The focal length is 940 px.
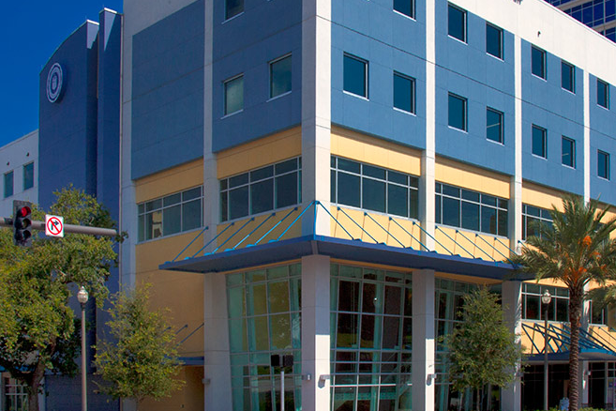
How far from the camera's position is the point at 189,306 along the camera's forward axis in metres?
42.5

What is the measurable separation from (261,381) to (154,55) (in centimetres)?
1653

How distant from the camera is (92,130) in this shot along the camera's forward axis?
49690mm

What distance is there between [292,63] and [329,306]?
9.64 m

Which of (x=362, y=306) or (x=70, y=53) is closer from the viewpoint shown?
(x=362, y=306)

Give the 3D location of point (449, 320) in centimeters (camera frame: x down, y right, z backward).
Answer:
(525, 650, -4366)

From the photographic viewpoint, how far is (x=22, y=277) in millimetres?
41832

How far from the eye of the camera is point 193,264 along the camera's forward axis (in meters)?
38.9

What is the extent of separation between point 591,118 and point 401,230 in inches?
749

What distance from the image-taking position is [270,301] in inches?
1533

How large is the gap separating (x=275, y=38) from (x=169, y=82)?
7915 millimetres

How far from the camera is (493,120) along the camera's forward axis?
45.4 meters

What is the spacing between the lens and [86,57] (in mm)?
49633

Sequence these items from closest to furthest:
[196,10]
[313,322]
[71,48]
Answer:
[313,322]
[196,10]
[71,48]

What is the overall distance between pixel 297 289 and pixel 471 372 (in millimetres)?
7586

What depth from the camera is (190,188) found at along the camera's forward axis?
42.5m

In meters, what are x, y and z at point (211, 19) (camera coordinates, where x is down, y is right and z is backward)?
(-8.33, -4.33, -41.76)

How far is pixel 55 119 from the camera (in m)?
53.2

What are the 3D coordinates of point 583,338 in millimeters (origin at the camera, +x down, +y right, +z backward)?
(7140, 14884, -51479)

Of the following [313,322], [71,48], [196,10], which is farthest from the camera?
[71,48]

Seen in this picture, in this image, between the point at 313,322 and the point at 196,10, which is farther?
the point at 196,10

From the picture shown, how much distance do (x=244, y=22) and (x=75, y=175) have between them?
15785 millimetres
